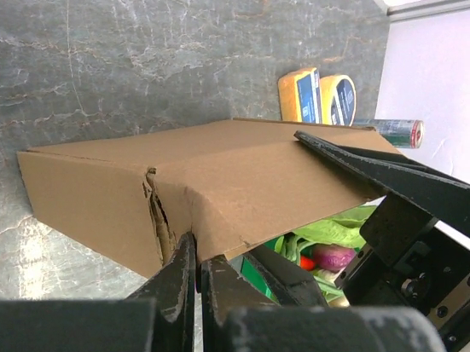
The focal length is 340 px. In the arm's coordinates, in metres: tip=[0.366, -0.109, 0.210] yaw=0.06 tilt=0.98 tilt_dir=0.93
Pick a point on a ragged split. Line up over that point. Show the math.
Ragged split: pixel (155, 213)
Where the gripper would land: (42, 189)
Error right in the image ~ -0.010 m (measured parallel to the ground, though from here the point appears right of the landing spot)
Error up in the image ~ 0.011 m (measured parallel to the ground, though from here the point appears below the landing spot)
Image right, in the arm's axes = (cos(yaw), sin(yaw)) = (cos(0.06), sin(0.06)) = (0.998, 0.060)
Image up, in the arm's axes = (-sin(yaw), cos(yaw)) = (-0.060, 0.998)
Move = error right * image right + error up * image up = -0.010 * (0.998, 0.060) + 0.011 * (-0.060, 0.998) = (-0.011, 0.010) m
New position = tip + move = (0.366, -0.109) + (-0.011, 0.010) = (0.355, -0.099) m
Distance to move = sqrt((-0.011)**2 + 0.010**2) = 0.015 m
Lined up already (within 0.02 m)? 0.015 < 0.02, so yes
